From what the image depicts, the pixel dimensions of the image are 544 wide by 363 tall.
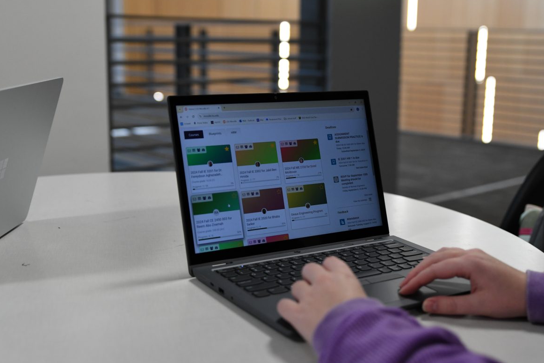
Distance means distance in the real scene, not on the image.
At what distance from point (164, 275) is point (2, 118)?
306mm

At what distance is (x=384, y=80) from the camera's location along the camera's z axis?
3.08 meters

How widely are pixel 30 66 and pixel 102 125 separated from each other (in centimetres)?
33

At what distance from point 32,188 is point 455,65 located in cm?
508

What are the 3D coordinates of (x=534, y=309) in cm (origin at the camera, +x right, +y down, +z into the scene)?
(28, 14, 61)

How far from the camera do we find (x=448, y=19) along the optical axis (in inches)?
223

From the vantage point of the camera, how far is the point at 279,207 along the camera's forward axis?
30.5 inches

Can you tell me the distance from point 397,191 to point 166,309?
9.66 ft

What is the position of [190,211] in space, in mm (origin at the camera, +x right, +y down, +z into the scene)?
(-101, 37, 721)

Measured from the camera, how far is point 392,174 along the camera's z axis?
316 centimetres

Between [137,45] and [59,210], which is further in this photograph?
[137,45]

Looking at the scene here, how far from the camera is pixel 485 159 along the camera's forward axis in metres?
4.51

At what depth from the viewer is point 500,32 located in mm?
5350

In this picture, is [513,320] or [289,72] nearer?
[513,320]

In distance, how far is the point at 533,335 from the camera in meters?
0.59

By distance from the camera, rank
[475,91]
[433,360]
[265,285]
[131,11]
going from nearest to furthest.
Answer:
[433,360] < [265,285] < [131,11] < [475,91]

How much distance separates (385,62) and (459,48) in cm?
269

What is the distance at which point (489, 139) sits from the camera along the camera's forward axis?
5.15 metres

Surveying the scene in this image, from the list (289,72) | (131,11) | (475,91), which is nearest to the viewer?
(289,72)

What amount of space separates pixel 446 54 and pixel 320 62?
9.36ft

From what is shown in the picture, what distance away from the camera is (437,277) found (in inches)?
24.8

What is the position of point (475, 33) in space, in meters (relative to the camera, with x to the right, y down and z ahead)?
(1.75, -1.27, 5.00)

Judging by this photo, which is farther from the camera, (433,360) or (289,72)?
(289,72)
